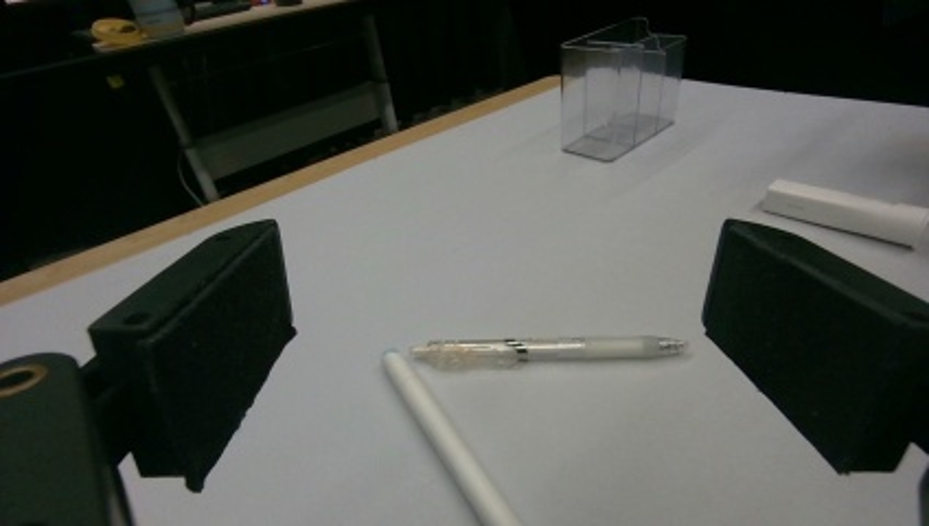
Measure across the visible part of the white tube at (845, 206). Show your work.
Real span ≈ 2.3 cm
Endpoints: (841, 228), (849, 194)
Apparent span = √((849 − 841)² + (228 − 194)²) = 35 px
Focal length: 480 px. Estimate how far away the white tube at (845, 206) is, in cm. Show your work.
Depth = focal length × real span ÷ apparent span = 480 × 2.3 ÷ 35 = 31.5 cm
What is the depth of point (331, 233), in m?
0.409
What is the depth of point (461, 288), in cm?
32.5
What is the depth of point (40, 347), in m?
0.326
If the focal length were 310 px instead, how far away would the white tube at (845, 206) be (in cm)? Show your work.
Depth = focal length × real span ÷ apparent span = 310 × 2.3 ÷ 35 = 20.4 cm
